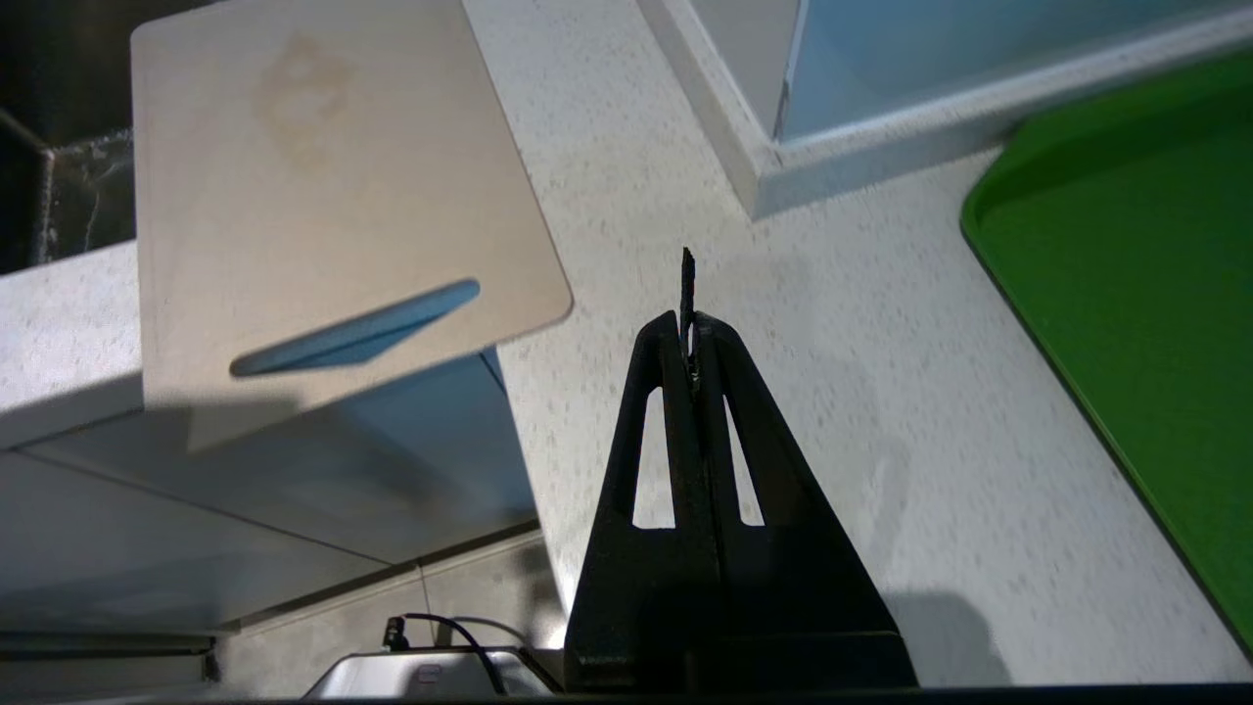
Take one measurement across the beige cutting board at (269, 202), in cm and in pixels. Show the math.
Real size ≈ 25.0 cm
Edge pixels: (138, 249), (504, 118)
Size in the image = √((504 - 138)² + (249 - 118)²) = 389 px
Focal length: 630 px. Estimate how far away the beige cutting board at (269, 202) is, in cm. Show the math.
Depth = focal length × real size / size in the image = 630 × 25.0 / 389 = 40.5 cm
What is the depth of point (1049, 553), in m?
0.31
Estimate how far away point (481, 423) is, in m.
0.59
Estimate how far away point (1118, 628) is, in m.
0.29
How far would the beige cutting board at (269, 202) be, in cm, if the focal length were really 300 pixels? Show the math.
Depth = focal length × real size / size in the image = 300 × 25.0 / 389 = 19.3 cm
